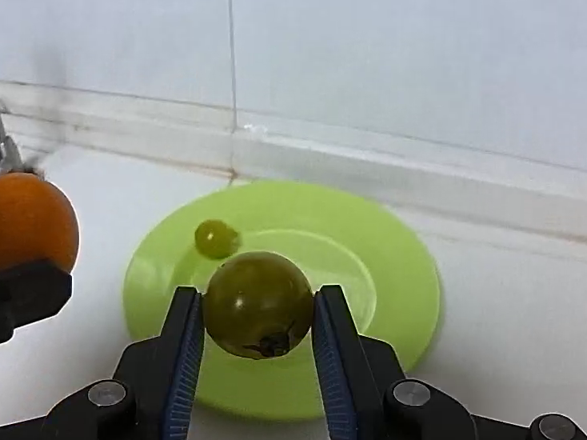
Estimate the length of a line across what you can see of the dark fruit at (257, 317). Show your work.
Actual size ≈ 2.6 cm
Endpoints: (257, 252), (257, 358)
Size in the image = 358 − 252 = 106 px
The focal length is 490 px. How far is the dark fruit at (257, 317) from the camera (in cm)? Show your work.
Distance from the camera = focal length × actual size / size in the image = 490 × 2.6 / 106 = 12.0 cm
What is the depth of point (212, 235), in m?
0.364
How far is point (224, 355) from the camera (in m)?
0.296
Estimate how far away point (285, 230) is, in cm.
39.4
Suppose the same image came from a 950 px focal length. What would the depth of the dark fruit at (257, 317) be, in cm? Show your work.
Distance from the camera = focal length × actual size / size in the image = 950 × 2.6 / 106 = 23.3 cm
